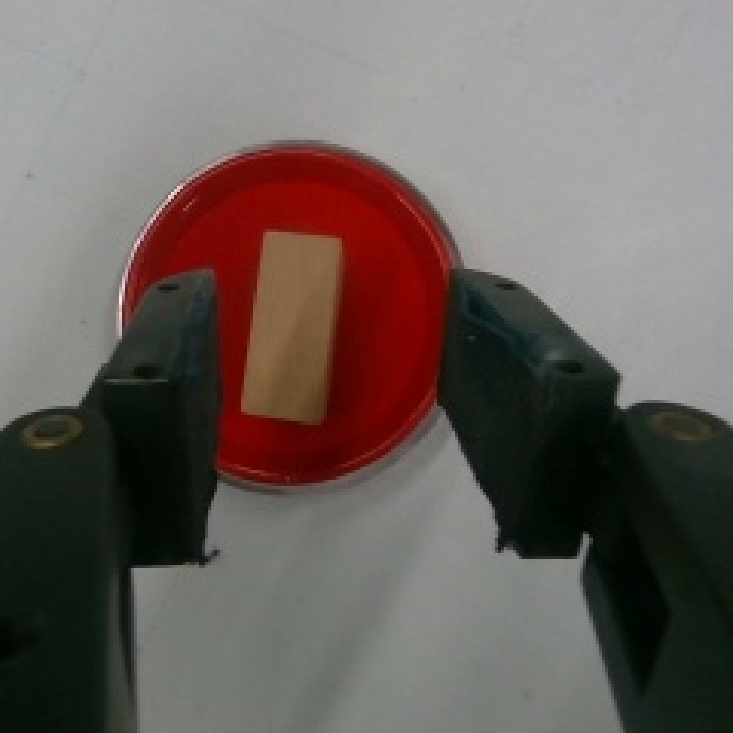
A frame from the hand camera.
<question>For a 0.2 inches opening, is the wooden block narrow enough?</question>
<answer>nope</answer>
<question>Tell me which of the round red dish and the wooden block sits nearer to the lens.</question>
<answer>the wooden block</answer>
